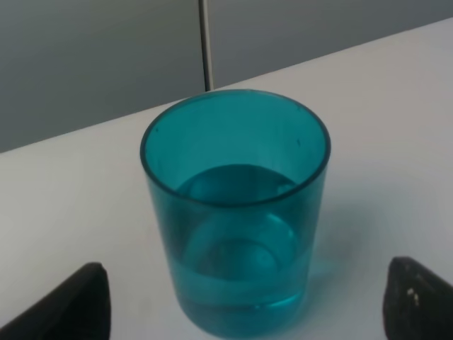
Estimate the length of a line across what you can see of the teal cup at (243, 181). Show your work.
Real span ≈ 11.0 cm
Edge pixels: (220, 90), (280, 323)
Span in the image = √((280 - 220)² + (323 - 90)²) = 241 px
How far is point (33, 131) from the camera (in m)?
0.452
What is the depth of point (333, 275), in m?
0.223
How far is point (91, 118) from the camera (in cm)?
47.1
